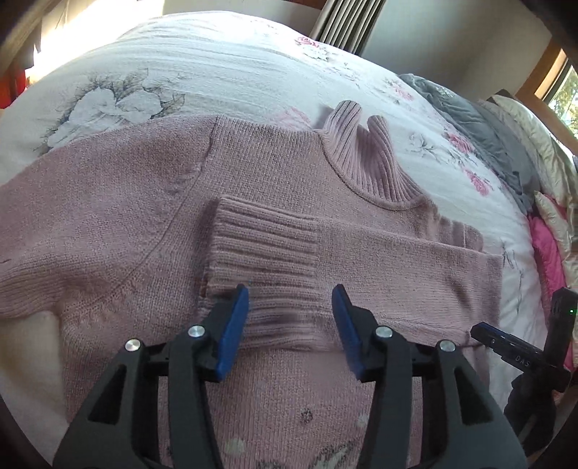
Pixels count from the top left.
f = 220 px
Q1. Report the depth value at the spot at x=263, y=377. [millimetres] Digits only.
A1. 107

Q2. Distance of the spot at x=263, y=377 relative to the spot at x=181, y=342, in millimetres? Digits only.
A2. 62

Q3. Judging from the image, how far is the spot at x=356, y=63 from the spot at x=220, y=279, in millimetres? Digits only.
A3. 883

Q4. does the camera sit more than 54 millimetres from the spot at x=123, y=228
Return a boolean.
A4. True

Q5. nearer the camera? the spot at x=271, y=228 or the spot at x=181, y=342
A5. spot at x=181, y=342

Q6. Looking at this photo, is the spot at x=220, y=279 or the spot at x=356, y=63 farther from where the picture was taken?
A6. spot at x=356, y=63

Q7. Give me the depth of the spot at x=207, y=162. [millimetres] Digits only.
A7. 141

